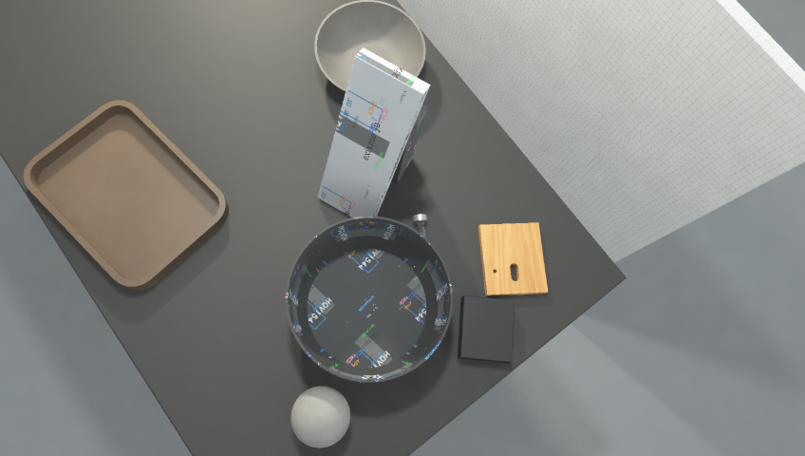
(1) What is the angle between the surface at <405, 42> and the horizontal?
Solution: Roughly 47°.
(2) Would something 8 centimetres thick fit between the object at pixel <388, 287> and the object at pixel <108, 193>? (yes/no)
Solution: Yes.
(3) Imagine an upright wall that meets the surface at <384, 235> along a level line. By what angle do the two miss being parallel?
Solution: Roughly 15°.
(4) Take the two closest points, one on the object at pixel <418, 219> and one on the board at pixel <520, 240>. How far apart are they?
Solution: Roughly 7 centimetres.
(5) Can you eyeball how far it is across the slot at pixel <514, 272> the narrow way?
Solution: Roughly 1 centimetre.
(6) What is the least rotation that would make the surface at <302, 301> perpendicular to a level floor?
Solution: Roughly 27°.
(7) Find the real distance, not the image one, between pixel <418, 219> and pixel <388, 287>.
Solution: Roughly 9 centimetres.
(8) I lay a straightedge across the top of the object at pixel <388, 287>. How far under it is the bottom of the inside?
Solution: Roughly 8 centimetres.
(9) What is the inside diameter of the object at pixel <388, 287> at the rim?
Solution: Roughly 18 centimetres.
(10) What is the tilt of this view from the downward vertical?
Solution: Roughly 17°.
